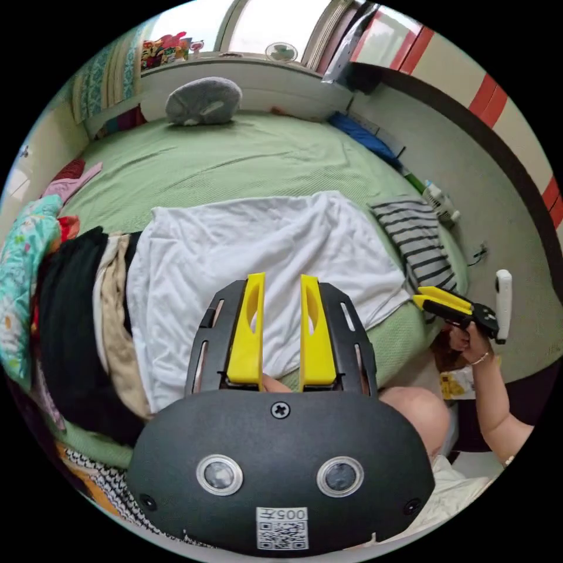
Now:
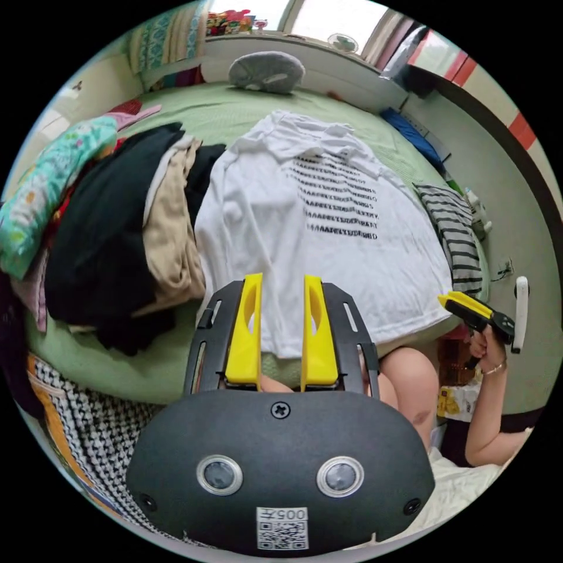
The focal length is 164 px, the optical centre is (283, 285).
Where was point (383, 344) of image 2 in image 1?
hidden
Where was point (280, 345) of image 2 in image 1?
hidden
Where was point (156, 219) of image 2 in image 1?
[114, 368]
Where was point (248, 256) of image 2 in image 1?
hidden
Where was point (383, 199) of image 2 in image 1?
[336, 241]
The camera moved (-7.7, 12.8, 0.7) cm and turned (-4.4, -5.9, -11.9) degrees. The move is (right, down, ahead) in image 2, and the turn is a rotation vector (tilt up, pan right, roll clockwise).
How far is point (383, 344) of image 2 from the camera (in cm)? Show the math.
Match in image 1: hidden, so can't triangulate
Depth: about 26.4 cm
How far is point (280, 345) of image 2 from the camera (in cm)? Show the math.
Match in image 1: hidden, so can't triangulate
Depth: about 22.6 cm
